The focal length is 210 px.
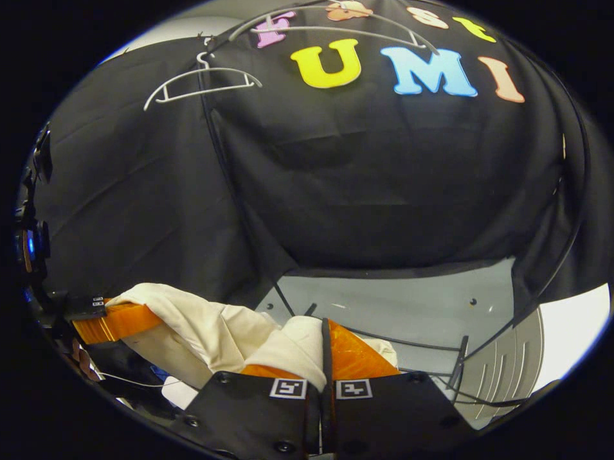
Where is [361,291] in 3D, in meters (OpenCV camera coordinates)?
(0.292, 0.384, 1.050)

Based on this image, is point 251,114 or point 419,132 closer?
point 419,132

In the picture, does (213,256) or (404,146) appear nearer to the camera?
(404,146)

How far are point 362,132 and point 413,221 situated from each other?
1.773 feet

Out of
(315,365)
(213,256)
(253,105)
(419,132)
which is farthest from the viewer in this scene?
(213,256)

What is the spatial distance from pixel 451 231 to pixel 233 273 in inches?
48.06

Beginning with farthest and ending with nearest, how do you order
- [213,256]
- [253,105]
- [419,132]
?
[213,256] → [253,105] → [419,132]

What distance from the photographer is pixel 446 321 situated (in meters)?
0.728

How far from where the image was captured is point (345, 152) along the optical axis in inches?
32.91

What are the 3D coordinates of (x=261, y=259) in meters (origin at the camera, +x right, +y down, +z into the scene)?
(-0.275, 0.204, 1.220)

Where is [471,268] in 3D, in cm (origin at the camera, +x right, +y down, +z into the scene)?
(98.6, 25.6, 93.1)

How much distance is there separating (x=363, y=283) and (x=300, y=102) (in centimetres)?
110.3

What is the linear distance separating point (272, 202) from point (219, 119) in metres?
0.613

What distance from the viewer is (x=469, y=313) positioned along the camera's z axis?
70.9cm

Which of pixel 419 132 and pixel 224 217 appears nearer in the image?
pixel 419 132

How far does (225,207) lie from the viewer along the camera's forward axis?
42.06 inches

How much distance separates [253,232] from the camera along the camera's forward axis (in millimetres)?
1155

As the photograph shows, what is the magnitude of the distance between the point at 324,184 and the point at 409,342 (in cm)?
93.3

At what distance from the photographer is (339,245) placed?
1143 millimetres

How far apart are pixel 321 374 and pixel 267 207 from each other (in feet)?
3.530

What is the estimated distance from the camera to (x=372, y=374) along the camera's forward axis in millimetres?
73

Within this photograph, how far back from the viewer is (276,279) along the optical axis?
128.7 centimetres

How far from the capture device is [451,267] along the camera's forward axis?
992mm
